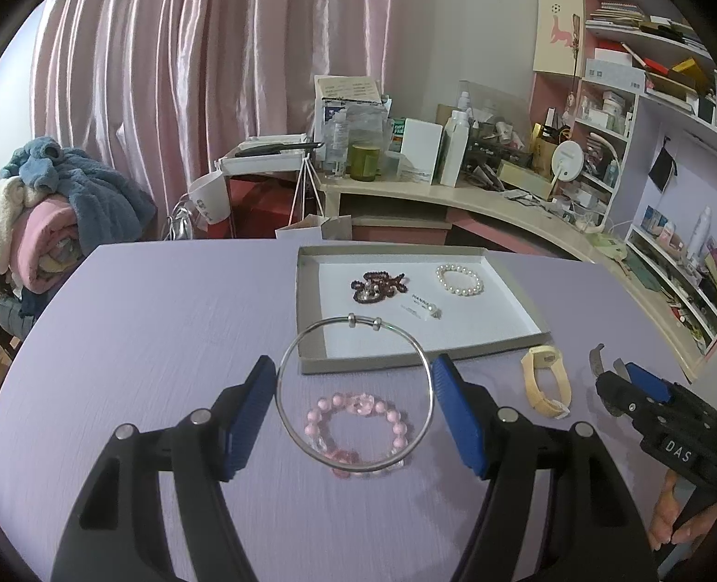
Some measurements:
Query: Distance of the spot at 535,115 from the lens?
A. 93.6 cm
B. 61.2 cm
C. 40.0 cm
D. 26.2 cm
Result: A.
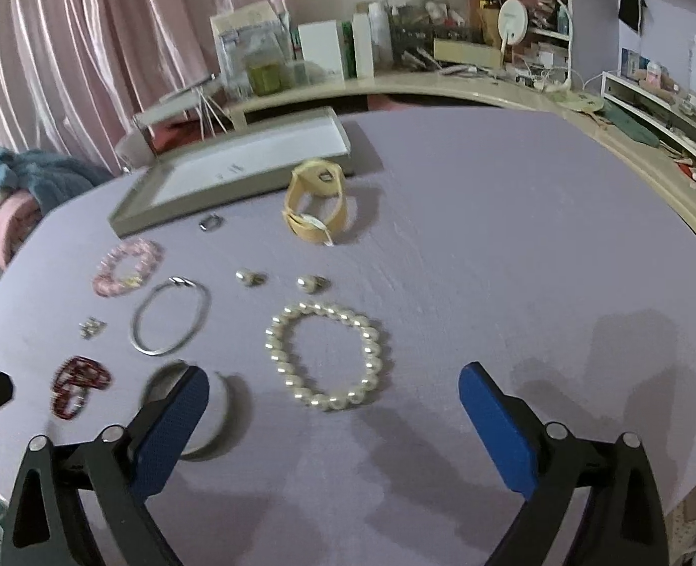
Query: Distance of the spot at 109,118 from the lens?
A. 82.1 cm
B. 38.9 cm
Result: A.
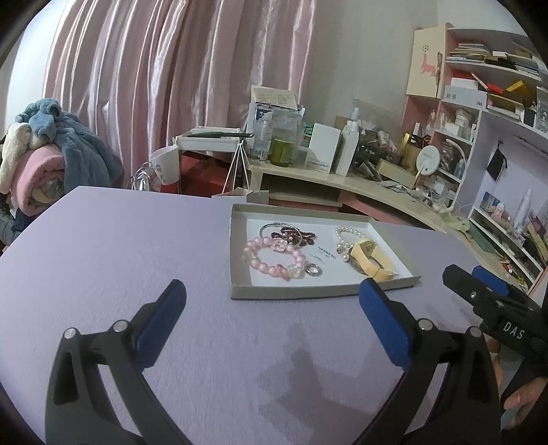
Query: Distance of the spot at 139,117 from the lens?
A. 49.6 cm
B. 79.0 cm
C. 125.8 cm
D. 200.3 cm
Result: B.
